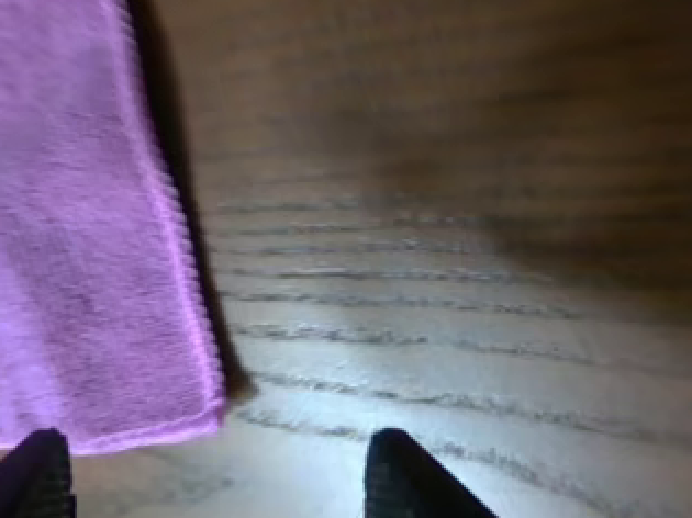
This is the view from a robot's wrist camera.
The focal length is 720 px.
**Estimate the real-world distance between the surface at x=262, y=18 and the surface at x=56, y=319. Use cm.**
8.5 centimetres

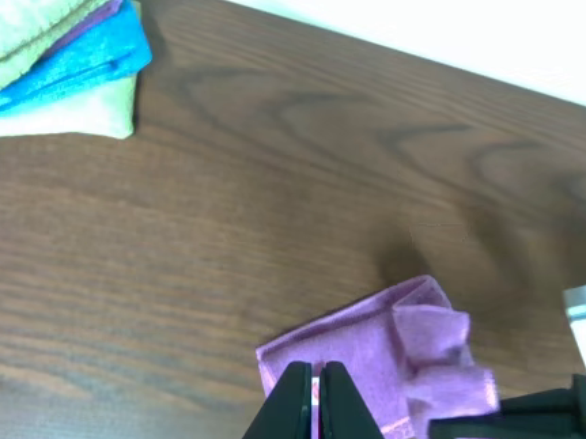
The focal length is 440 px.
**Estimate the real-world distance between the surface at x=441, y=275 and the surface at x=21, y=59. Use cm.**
35.3 centimetres

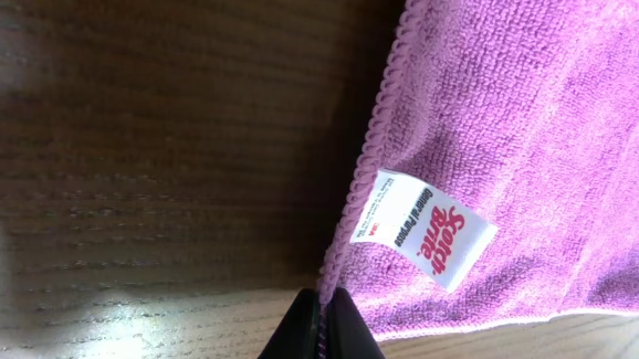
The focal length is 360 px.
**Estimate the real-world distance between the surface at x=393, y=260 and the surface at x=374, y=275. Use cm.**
0.7 centimetres

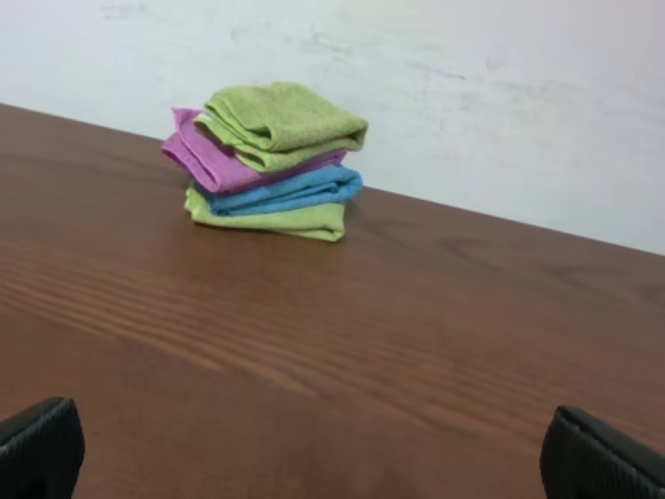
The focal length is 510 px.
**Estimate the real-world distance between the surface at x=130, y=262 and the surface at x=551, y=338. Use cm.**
35.4 centimetres

